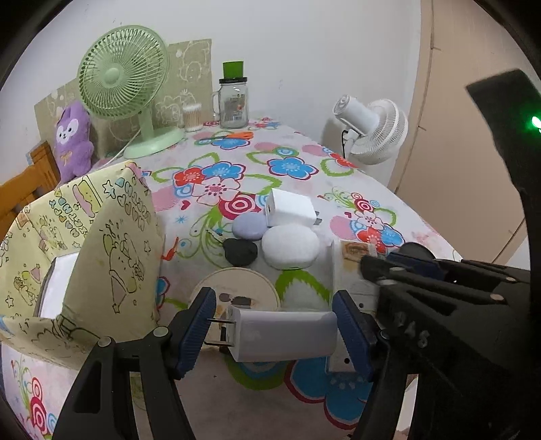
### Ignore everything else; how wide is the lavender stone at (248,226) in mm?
37 mm

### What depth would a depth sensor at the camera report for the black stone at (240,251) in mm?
196 mm

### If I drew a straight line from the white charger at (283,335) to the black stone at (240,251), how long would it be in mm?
109 mm

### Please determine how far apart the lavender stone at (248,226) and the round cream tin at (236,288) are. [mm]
70 mm

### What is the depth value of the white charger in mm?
100 mm

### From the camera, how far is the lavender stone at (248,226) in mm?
211 mm

